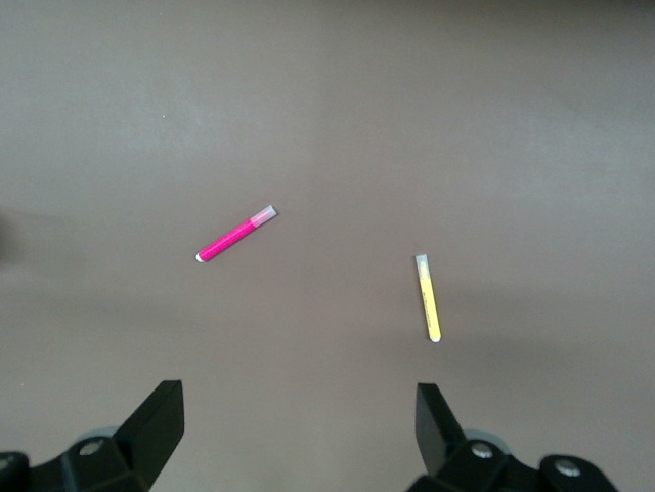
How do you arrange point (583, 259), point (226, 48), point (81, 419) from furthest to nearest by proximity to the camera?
point (81, 419) > point (583, 259) > point (226, 48)

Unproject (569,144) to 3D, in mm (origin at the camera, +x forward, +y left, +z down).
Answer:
(551, -336, -145)

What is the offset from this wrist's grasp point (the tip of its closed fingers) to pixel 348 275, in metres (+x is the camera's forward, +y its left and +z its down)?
(0.419, -0.038, -0.019)

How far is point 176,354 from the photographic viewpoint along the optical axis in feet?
1.98

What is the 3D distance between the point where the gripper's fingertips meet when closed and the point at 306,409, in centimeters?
49.2

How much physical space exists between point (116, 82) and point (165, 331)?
14.28 inches

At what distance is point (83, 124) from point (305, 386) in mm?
499

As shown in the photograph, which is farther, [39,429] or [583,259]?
[39,429]

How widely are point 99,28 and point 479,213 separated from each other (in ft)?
1.92

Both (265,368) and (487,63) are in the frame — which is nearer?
(487,63)

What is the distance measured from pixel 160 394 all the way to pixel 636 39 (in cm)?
69.6

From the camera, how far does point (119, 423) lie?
24.54 inches

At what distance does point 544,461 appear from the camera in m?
0.10

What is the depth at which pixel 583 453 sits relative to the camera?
624mm

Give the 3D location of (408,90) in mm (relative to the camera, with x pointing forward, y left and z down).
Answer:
(542, -108, -215)

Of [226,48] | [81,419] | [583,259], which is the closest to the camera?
[226,48]

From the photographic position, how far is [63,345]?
1.980 ft

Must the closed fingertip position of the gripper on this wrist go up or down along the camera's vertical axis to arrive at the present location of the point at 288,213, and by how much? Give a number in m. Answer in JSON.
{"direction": "up", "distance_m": 0.108}

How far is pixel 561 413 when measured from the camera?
614 mm

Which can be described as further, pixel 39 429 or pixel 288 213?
pixel 39 429

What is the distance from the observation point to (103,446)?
0.353ft

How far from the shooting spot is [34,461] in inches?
24.97

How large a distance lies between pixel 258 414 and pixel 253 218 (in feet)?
1.01

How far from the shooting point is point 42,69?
0.54 m

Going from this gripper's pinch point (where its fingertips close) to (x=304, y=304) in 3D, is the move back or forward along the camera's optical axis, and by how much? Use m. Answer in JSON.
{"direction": "forward", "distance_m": 0.426}

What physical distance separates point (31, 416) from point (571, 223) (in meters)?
0.88

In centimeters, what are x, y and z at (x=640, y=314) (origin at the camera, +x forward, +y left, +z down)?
(58.8, -46.5, 10.0)
